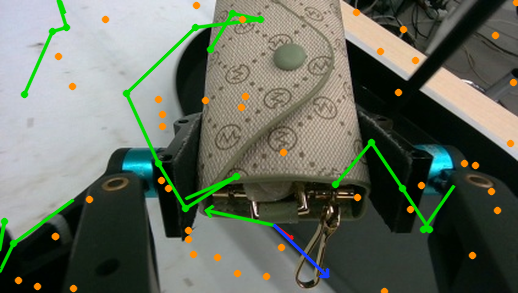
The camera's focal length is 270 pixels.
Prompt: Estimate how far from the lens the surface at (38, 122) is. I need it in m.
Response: 0.186

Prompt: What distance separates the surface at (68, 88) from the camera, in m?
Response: 0.203

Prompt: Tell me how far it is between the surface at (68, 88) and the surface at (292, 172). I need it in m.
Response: 0.206

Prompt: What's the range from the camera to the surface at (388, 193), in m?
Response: 0.083

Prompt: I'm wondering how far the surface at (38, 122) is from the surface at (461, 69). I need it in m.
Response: 1.587

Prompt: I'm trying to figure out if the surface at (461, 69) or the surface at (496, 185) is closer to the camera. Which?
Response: surface at (496, 185)

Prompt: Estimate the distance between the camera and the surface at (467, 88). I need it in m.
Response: 0.286

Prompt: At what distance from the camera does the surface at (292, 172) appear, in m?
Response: 0.081

